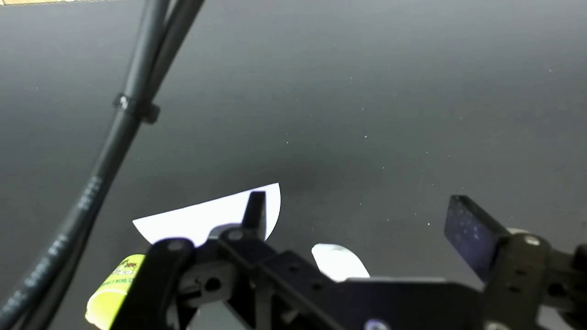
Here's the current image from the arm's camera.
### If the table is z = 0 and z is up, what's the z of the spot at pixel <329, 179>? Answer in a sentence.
Relative to the table, the height of the spot at pixel <329, 179> is 0.0 cm.

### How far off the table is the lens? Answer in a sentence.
The camera is 50.8 cm above the table.

